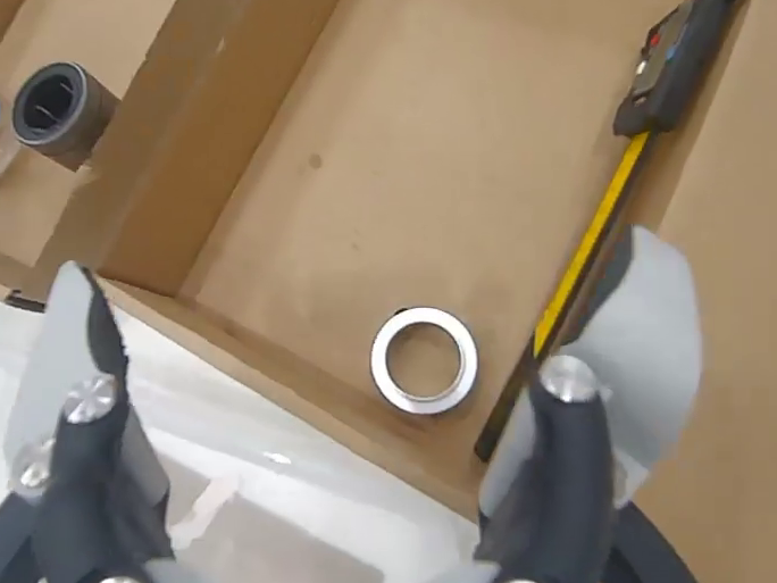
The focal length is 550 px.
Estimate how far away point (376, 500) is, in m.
0.256
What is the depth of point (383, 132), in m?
0.305
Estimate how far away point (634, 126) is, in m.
0.230
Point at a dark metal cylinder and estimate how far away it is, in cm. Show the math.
Pixel: (42, 114)
Opposite edges: (39, 151), (84, 69)
Span in the image = sqrt((84 - 39)**2 + (151 - 69)**2) = 94 px
Actual span ~ 4.9 cm
Depth = focal length * actual span / span in the image = 550 * 4.9 / 94 = 28.7 cm
